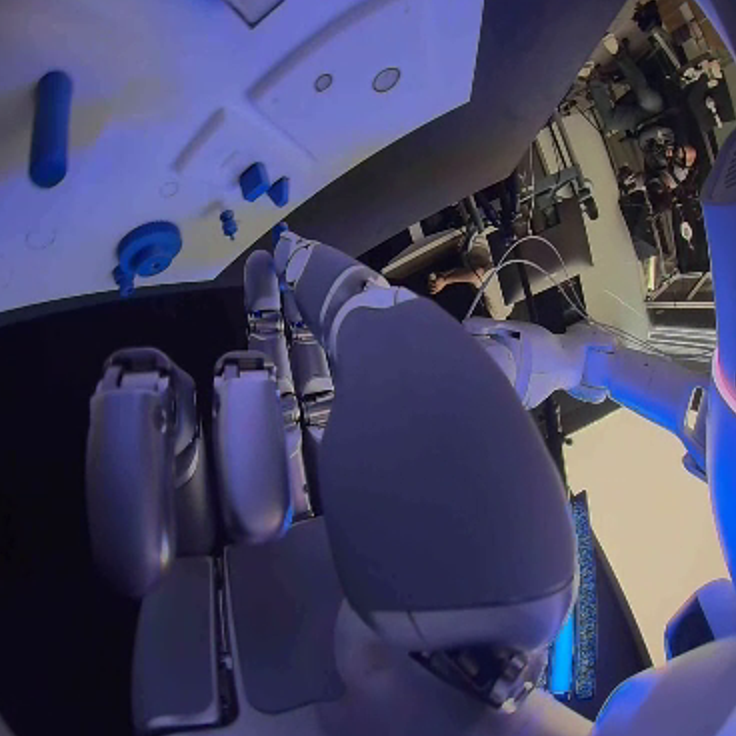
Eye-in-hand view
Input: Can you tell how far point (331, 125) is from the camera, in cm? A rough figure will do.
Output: About 18 cm.
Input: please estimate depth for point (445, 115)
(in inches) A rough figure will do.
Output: About 9 in.
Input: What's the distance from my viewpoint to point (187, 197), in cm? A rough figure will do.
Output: About 17 cm.
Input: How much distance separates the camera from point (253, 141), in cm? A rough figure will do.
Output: About 15 cm.
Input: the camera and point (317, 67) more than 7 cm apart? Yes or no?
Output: Yes.
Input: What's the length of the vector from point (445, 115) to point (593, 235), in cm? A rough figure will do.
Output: About 298 cm.
